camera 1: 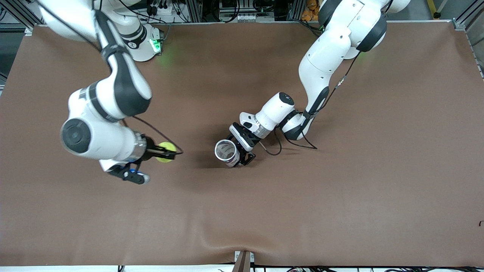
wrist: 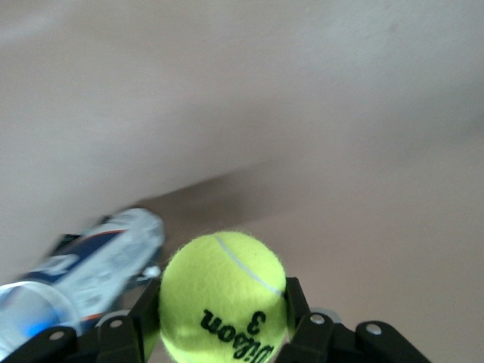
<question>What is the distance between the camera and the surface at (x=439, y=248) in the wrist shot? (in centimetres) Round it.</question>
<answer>The depth is 40 cm.</answer>
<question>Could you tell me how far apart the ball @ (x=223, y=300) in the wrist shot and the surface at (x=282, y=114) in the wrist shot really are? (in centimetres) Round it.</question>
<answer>28 cm or so.</answer>
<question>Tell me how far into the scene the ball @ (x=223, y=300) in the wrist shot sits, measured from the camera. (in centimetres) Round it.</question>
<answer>Looks like 12 cm.</answer>
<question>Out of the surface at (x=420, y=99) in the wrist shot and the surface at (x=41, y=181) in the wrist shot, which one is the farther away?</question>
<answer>That's the surface at (x=41, y=181) in the wrist shot.</answer>
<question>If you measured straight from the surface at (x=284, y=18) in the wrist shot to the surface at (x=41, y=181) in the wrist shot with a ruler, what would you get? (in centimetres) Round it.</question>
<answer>That's roughly 40 cm.</answer>
